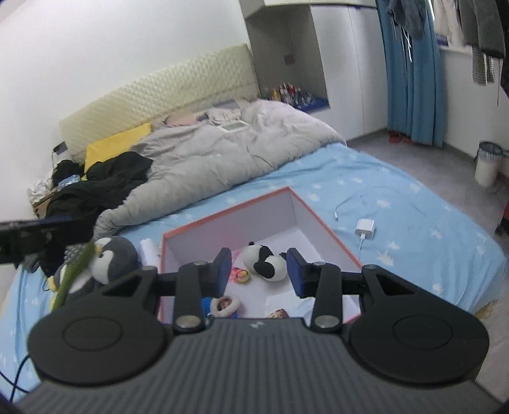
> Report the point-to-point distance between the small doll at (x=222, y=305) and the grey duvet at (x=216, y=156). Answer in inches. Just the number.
22.5
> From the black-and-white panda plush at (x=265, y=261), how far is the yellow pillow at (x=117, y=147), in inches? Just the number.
67.3
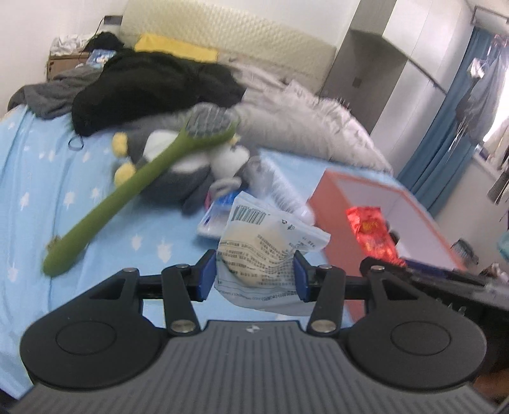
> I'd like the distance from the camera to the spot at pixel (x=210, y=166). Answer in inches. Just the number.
18.4
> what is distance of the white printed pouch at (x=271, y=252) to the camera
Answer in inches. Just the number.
6.0
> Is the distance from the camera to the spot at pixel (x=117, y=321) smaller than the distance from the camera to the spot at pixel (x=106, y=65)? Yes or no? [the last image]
Yes.
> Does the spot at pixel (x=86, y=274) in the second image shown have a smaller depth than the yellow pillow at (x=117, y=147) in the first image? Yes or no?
Yes.
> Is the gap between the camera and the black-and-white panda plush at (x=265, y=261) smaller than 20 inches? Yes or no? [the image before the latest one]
Yes.
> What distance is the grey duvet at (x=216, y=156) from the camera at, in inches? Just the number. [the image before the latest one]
33.3
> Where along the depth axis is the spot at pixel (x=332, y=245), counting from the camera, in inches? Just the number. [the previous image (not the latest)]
15.3
